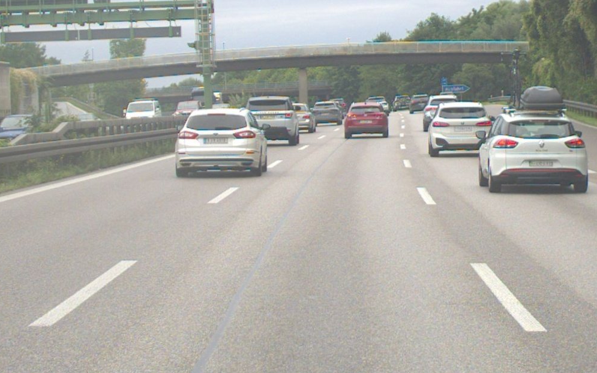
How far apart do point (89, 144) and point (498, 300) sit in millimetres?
32119

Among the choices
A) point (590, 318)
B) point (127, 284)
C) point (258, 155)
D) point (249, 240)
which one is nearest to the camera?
point (590, 318)

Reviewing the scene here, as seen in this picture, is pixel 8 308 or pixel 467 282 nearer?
pixel 8 308

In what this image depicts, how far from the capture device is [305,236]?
23.6 m

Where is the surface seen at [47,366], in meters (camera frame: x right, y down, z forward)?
(-1.46, 1.04, 11.97)

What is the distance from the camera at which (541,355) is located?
41.7 ft

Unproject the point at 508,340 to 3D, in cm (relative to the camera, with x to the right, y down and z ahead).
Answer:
(139, 101, 1356)

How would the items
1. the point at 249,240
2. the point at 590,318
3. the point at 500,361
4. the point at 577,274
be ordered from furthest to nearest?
the point at 249,240 → the point at 577,274 → the point at 590,318 → the point at 500,361

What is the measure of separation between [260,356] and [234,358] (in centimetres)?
18

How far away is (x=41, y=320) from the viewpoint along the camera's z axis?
1434cm

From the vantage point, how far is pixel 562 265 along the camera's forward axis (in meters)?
19.5

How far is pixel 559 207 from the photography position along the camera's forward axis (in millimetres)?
30102

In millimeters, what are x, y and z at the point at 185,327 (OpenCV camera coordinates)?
(-782, 968, 14231)

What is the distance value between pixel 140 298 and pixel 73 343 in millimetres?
3254

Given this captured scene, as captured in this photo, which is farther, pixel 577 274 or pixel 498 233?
pixel 498 233

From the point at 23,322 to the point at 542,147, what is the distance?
67.8ft

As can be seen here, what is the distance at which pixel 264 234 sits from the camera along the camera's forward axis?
78.9ft

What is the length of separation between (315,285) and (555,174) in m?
16.9

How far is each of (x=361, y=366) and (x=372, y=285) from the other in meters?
5.60

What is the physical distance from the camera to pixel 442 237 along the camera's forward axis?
77.3ft

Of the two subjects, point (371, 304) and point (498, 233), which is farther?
point (498, 233)

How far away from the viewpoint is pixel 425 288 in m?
17.2

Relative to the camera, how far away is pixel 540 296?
16.6 meters
